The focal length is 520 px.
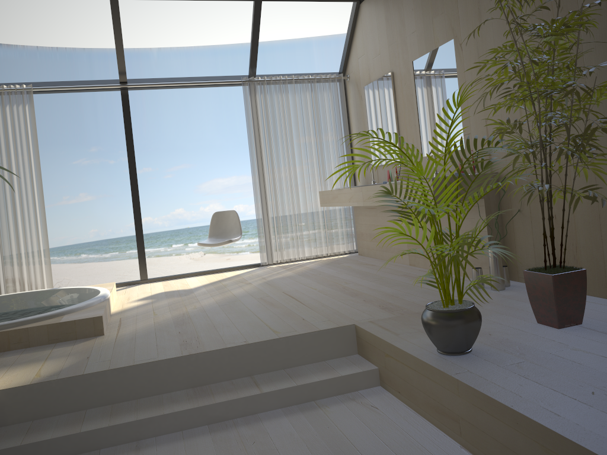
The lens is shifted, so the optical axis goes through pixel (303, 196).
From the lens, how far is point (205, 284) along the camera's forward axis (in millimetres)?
4996

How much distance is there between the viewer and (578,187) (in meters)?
3.06

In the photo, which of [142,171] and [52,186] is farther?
[142,171]

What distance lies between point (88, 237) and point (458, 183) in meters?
14.3

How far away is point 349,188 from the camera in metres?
5.02

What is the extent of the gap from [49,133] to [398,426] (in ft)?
47.4

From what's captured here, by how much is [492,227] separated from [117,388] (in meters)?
2.63

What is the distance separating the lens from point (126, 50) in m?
15.3

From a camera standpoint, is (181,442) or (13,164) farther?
(13,164)

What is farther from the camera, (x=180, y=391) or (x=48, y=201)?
(x=48, y=201)

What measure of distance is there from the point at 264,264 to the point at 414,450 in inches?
151

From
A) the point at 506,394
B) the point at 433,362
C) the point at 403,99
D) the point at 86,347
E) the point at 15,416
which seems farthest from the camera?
the point at 403,99

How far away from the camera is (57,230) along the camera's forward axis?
14.4 m

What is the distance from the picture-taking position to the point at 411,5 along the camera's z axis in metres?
4.63

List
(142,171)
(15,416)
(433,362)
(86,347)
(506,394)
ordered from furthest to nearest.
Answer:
(142,171) > (86,347) > (15,416) > (433,362) > (506,394)

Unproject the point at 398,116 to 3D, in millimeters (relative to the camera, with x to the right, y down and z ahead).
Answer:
(915, -766, 5049)

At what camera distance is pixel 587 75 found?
9.58 feet

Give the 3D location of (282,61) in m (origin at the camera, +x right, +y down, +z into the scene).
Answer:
(-0.65, -4.13, 16.09)

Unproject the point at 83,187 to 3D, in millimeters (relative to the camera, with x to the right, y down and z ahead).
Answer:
(-6171, -240, 14743)

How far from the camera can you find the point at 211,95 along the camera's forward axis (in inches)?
625

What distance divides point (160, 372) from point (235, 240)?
2530mm

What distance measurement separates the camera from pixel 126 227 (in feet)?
49.8

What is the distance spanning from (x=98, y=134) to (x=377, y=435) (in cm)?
1447
